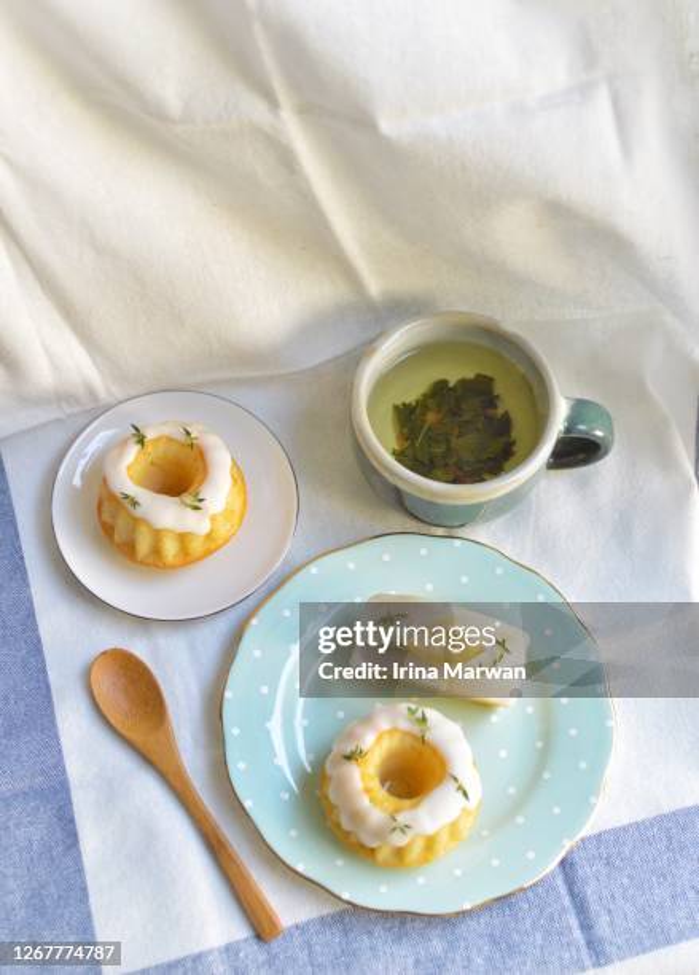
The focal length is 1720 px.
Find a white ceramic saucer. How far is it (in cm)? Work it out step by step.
Location: (207, 572)
Endpoints: (58, 534), (296, 493)
Span in the image = √((296 - 58)² + (534 - 493)²) = 242 px
Actual span ≈ 12.6 cm
Distance = focal length × actual span / span in the image = 1720 × 12.6 / 242 = 89.6 cm
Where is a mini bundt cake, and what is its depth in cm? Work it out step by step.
Location: (171, 494)
Endpoints: (109, 539), (228, 451)
Span in the image = √((228 - 109)² + (539 - 451)²) = 148 px
Actual span ≈ 7.5 cm
Distance = focal length × actual span / span in the image = 1720 × 7.5 / 148 = 87.2 cm
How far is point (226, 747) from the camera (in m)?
0.853
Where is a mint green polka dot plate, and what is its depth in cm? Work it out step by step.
Location: (502, 741)
Endpoints: (244, 630), (575, 837)
Span in the image = √((575 - 244)² + (837 - 630)²) = 390 px
Actual span ≈ 19.5 cm
Distance = focal length × actual span / span in the image = 1720 × 19.5 / 390 = 86.0 cm
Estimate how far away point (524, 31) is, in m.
0.778
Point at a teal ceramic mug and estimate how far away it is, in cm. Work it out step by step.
Location: (508, 488)
Endpoints: (352, 405), (610, 446)
Span in the image = √((610 - 352)² + (446 - 405)²) = 261 px
Actual span ≈ 13.2 cm
Distance = focal length × actual span / span in the image = 1720 × 13.2 / 261 = 87.0 cm
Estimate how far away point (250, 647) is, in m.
0.872
